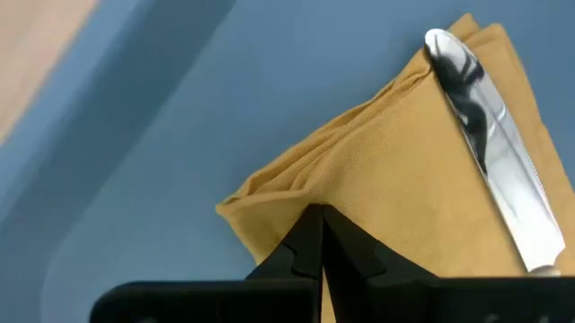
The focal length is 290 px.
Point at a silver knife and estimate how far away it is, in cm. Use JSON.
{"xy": [490, 143], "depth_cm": 10.8}
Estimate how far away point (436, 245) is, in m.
0.115
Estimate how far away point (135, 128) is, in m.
0.087
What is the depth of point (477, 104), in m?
0.104
